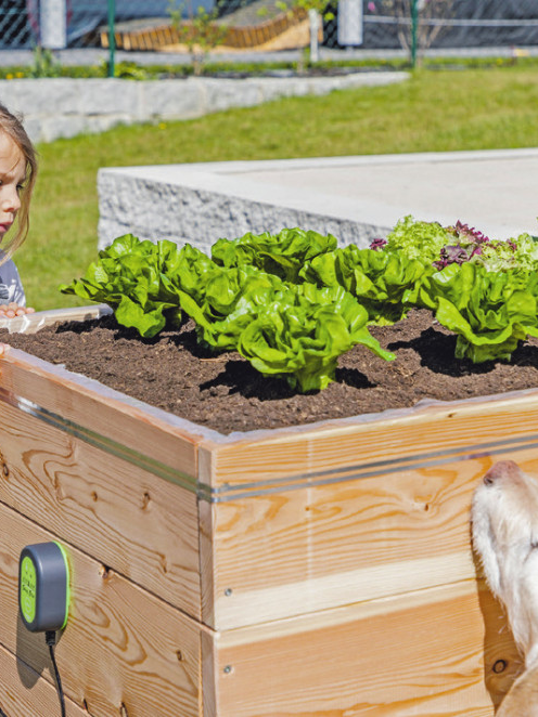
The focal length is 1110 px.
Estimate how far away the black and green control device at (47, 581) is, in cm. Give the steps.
Edge pixels: (43, 542), (43, 631)
True size ≈ 19.1 cm
Apparent size = 631 - 542 = 89 px
Distance from the camera = focal length × true size / apparent size = 1110 × 19.1 / 89 = 238.2 cm
